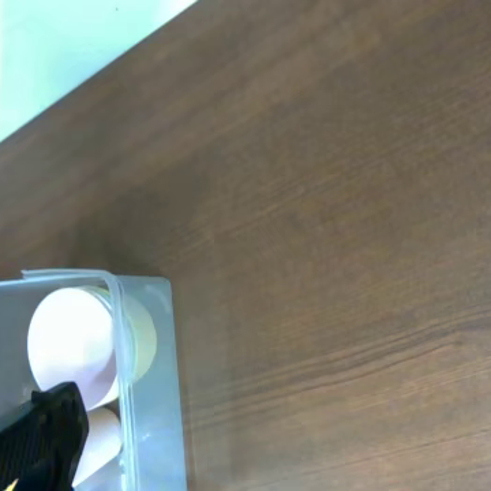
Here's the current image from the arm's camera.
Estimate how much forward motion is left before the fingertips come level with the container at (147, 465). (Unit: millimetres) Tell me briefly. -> 214mm in the pointing direction.
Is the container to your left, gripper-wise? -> Yes
